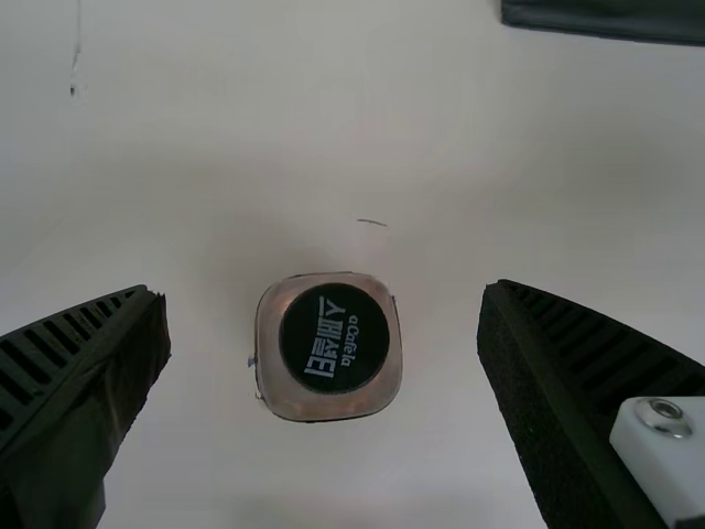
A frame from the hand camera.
### depth of the point at column 239, row 371
Report lengths in cm. A rough figure will do.
30 cm

### Let me know whether the point at column 626, row 143 is farther from the camera than 20 cm. (Y/N)
Y

### am i right that the point at column 198, row 285 is further from camera than the point at column 315, row 349
(Y/N)
Y

### What's the camera's distance to the point at column 180, row 481 in cm? A rough figure will do.
28 cm

### If I drew a straight line from the point at column 198, row 285 to the point at column 239, row 371, how long would it be in cm? A rough figure will do.
7 cm

### Compute the depth of the point at column 55, row 248 in camera coordinates. Report lengths in cm. A rough figure will do.
30 cm

### What is the depth value of the point at column 308, row 460 in cm? A rough figure will do.
29 cm

